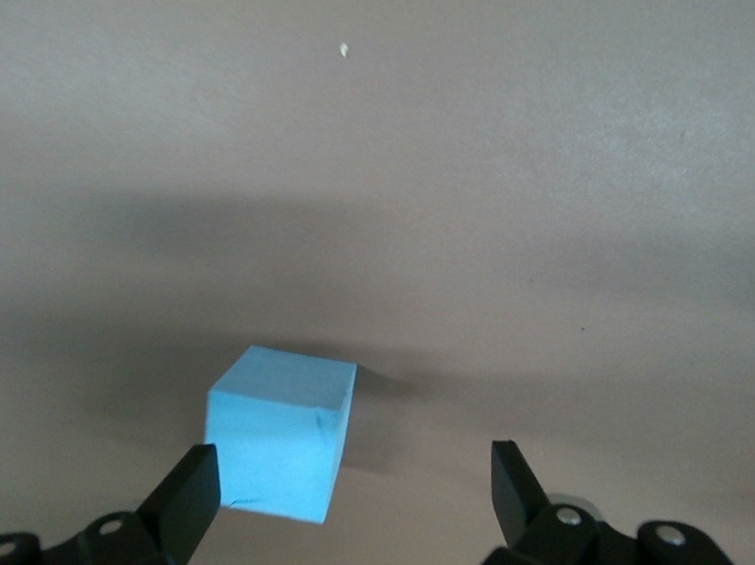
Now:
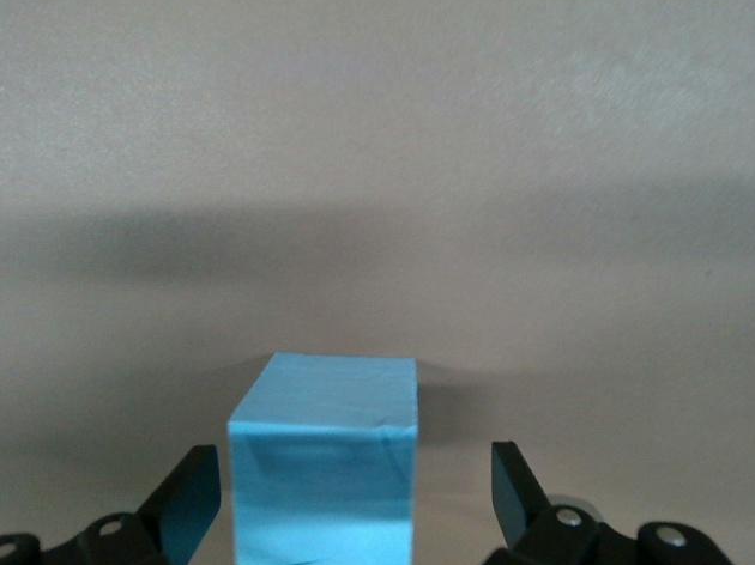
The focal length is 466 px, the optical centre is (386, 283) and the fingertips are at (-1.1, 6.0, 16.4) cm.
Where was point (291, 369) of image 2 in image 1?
[261, 360]
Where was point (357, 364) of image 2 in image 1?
[313, 361]
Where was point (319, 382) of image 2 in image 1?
[281, 370]
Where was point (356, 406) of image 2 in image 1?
[304, 389]
